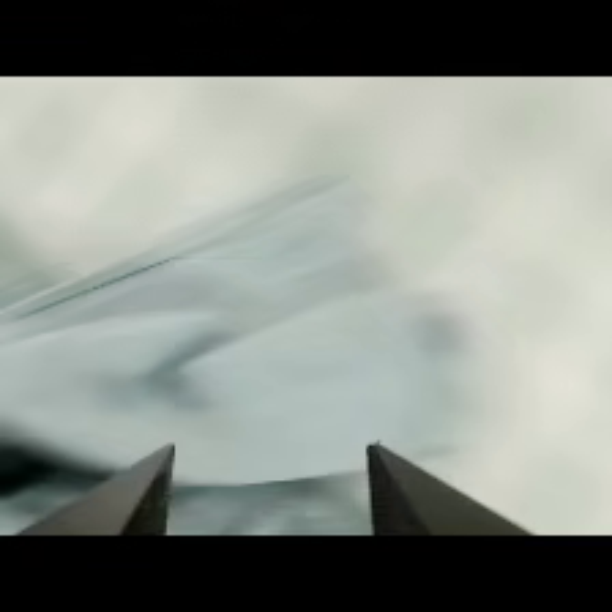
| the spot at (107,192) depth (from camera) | 38.2 centimetres. |
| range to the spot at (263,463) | 34.9 centimetres. |
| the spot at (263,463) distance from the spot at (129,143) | 21.0 centimetres. |
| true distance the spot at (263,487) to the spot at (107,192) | 19.9 centimetres. |
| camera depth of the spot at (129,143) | 38.5 centimetres. |
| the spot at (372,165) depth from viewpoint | 37.0 centimetres. |
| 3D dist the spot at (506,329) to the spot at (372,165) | 12.2 centimetres. |
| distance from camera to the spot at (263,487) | 34.5 centimetres. |
